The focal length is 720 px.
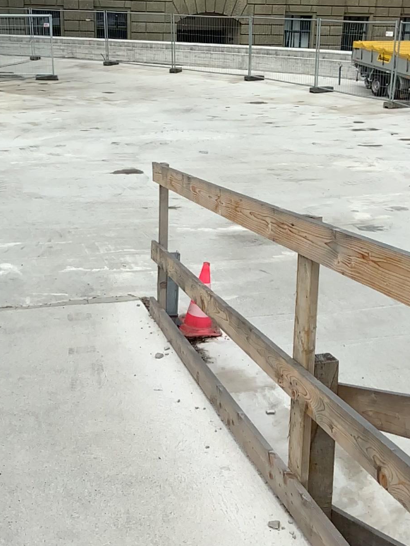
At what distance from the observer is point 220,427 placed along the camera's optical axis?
326 cm

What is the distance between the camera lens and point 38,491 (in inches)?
109

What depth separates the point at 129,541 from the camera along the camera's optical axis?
245cm

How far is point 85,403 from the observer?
3.52 metres

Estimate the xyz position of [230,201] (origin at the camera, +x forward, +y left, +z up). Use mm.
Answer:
(3014, -108, 302)

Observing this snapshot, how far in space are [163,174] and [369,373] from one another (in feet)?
5.87

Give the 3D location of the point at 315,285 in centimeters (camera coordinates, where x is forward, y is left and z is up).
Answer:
(234, -36, -4)

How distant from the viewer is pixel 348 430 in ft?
6.78

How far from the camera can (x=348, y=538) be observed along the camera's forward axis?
2.30m

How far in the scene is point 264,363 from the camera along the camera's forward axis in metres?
2.62

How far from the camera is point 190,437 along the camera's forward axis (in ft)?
10.5

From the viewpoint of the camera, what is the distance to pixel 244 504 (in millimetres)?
2669

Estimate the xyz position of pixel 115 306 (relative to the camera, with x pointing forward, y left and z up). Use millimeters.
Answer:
(5000, 618, -227)
